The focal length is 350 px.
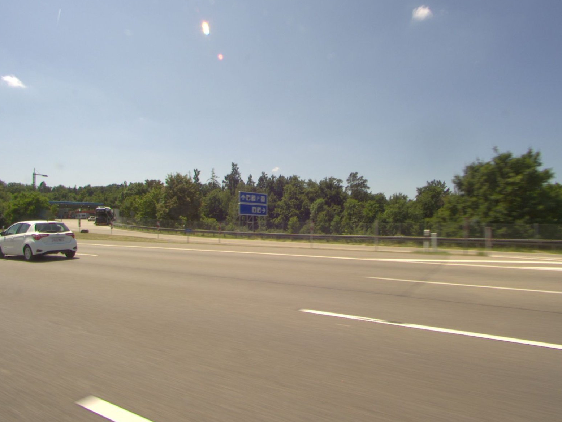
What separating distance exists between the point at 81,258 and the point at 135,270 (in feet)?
15.3

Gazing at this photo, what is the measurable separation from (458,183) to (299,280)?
23.4m

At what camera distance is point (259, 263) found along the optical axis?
12.2 metres

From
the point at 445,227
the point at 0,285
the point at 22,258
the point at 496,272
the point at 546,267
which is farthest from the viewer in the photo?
the point at 445,227

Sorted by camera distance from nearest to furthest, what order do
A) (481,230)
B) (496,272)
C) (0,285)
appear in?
(0,285), (496,272), (481,230)

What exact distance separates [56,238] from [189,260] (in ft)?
15.3

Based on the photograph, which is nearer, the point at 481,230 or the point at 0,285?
the point at 0,285

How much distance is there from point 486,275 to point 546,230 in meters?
18.0

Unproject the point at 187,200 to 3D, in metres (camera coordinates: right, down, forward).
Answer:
(-14.53, -1.58, 55.28)

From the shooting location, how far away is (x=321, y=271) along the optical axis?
10208 mm

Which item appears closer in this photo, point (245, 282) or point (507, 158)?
point (245, 282)

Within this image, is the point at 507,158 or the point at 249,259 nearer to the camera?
the point at 249,259

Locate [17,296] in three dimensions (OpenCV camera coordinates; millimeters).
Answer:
(-5276, 1650, 7040)

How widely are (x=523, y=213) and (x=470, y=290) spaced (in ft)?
67.9

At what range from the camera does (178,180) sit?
186 ft

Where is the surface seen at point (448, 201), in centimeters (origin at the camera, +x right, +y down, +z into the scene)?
(1294, -72, 2754)

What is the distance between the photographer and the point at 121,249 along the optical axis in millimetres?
17862

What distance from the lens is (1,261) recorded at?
42.2ft

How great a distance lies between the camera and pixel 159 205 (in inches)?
2226

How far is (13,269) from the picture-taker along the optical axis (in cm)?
1093

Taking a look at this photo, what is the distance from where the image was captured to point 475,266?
1121 cm

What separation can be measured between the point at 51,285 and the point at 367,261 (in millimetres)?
9506

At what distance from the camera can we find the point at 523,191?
82.3ft
